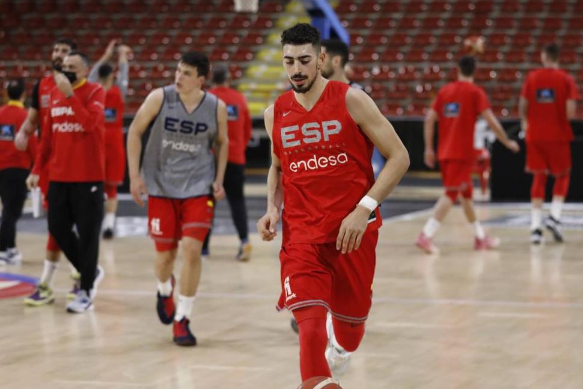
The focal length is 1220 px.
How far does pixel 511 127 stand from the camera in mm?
19280

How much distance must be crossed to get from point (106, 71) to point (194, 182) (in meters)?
5.11

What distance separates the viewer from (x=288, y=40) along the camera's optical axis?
5023 millimetres

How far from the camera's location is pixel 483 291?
9804 millimetres

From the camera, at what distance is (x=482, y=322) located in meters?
8.43

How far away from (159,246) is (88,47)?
803 inches

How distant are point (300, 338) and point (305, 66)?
3.67 feet

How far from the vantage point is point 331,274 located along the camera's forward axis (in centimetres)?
515

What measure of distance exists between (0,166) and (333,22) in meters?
8.07

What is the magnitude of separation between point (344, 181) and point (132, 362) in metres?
2.54

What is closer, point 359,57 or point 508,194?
point 508,194

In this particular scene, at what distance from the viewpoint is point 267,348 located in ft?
24.9

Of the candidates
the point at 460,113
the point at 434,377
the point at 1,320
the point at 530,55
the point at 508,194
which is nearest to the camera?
the point at 434,377

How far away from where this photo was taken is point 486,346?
300 inches

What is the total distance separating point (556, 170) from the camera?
42.8 ft

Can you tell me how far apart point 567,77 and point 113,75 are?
486cm

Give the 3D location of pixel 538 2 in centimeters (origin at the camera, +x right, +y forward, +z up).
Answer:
(528, 2591, 410)

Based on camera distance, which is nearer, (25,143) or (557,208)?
(25,143)

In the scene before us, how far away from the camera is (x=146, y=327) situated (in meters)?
8.28

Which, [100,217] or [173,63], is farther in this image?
[173,63]

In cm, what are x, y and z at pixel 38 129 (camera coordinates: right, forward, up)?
(-190, 918, 49)

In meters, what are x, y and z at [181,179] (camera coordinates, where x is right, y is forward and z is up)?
(-0.69, 7.64, 0.09)

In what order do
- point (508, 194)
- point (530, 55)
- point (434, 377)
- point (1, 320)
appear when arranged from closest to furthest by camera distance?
point (434, 377)
point (1, 320)
point (508, 194)
point (530, 55)
